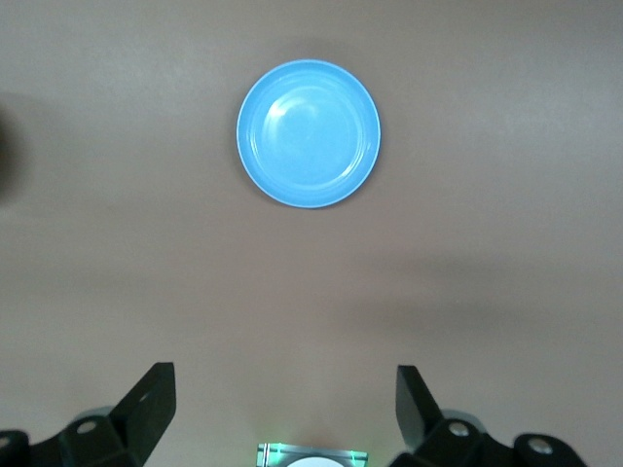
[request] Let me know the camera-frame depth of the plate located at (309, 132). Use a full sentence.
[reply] The estimated depth of the plate located at (309, 132) from the camera is 21.1 inches.
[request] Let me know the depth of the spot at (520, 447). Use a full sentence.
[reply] The estimated depth of the spot at (520, 447) from the camera is 3.8 inches.
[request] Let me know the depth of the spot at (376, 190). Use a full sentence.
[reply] The estimated depth of the spot at (376, 190) from the camera is 22.0 inches.
